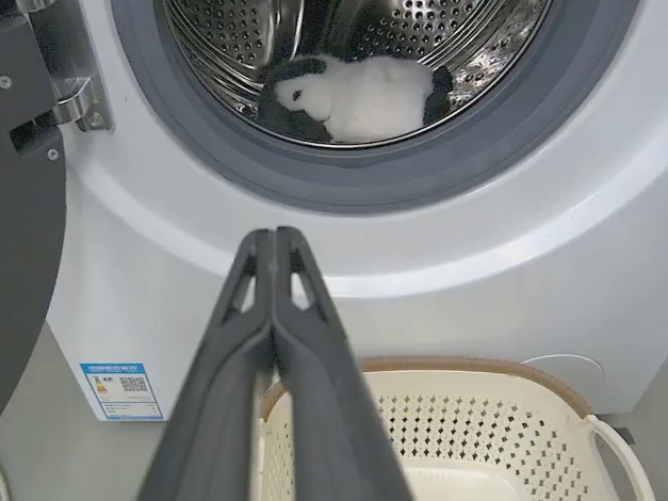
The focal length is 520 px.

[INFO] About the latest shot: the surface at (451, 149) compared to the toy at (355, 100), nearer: surface at (451, 149)
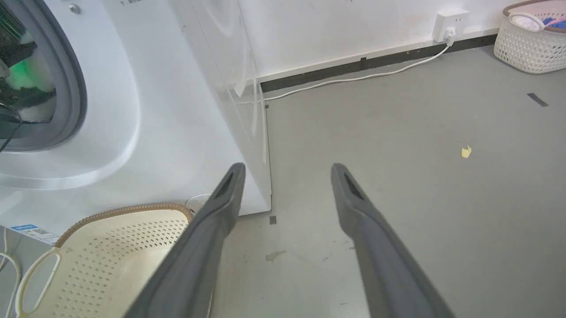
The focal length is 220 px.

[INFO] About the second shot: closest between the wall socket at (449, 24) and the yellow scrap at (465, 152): yellow scrap
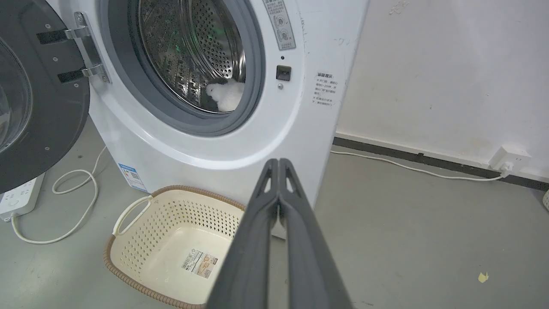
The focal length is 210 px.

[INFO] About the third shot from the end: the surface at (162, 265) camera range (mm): 443
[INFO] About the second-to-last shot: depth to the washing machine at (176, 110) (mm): 268
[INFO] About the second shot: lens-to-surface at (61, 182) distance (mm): 369
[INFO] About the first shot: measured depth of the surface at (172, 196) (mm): 419
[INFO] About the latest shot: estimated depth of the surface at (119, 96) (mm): 483
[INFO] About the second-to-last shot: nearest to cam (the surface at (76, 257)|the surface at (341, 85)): surface at (76, 257)
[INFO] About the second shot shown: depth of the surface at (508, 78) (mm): 669
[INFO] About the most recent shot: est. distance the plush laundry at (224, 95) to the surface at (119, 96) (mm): 248
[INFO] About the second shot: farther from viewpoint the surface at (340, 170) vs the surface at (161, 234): surface at (161, 234)
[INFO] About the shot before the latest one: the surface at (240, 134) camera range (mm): 337
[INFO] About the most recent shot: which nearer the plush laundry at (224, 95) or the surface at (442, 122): plush laundry at (224, 95)
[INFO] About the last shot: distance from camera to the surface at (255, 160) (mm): 432
